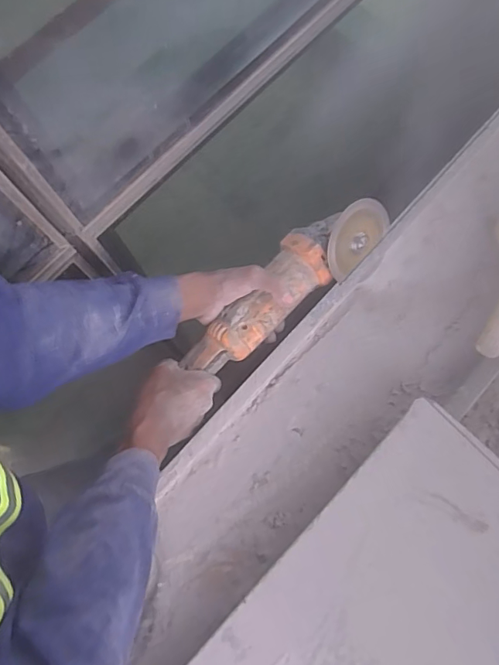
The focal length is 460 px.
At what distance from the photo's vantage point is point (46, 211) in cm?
43.1

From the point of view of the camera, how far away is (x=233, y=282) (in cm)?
55.9

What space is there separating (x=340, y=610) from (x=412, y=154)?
0.634 meters

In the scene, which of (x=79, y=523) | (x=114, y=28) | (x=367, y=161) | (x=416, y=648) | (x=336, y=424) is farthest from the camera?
(x=114, y=28)

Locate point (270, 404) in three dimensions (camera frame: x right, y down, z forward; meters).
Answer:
(0.028, 0.093, 0.599)

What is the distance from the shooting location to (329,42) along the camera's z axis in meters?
0.635

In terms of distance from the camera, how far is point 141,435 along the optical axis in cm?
47.3

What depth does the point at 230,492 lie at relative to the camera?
1.887 ft

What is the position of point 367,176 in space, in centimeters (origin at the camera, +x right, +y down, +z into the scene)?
(19.0, -24.8, 73.4)

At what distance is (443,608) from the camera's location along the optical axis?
0.470 metres

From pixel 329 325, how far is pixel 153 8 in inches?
25.26

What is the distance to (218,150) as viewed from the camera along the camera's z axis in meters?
0.716

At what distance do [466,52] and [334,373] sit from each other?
1.620 ft

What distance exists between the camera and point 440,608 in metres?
0.471

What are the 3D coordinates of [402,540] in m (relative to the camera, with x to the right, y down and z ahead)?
(0.168, 0.228, 0.495)

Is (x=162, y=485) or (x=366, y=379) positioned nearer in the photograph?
(x=162, y=485)

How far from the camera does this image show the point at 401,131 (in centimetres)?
70.2

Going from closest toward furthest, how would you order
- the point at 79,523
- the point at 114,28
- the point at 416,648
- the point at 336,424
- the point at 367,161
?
the point at 79,523 < the point at 416,648 < the point at 336,424 < the point at 367,161 < the point at 114,28

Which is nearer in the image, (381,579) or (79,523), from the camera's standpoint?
(79,523)

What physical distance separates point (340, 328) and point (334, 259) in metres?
0.096

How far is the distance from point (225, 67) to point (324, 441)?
0.444 metres

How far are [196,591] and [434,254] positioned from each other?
539 millimetres

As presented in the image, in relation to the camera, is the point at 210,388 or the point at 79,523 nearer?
the point at 79,523
